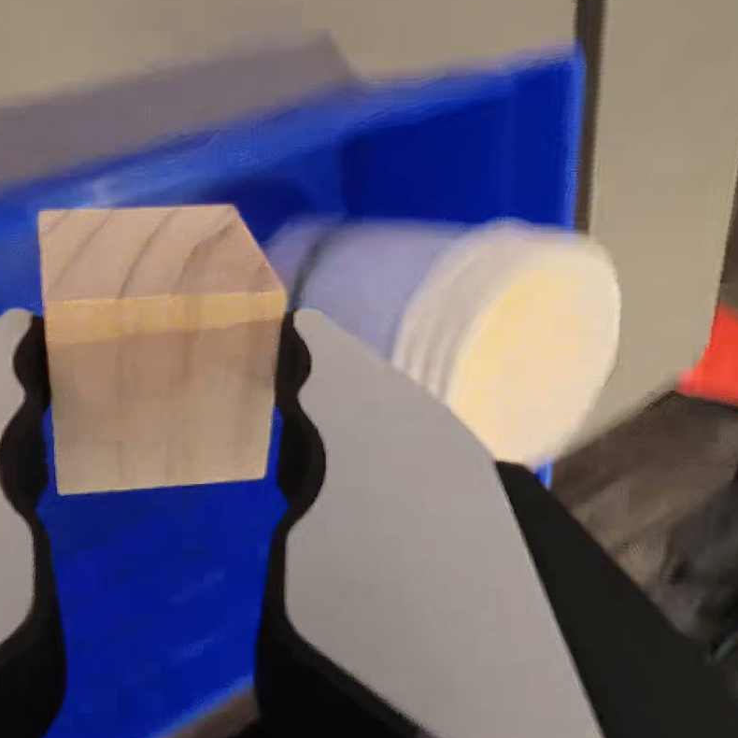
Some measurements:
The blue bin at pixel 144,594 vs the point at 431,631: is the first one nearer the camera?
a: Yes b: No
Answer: b
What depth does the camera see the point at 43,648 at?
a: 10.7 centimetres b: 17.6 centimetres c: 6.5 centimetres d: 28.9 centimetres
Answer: c
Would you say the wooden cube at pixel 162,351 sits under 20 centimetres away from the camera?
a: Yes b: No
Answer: a
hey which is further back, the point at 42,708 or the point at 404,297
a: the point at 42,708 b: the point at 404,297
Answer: b
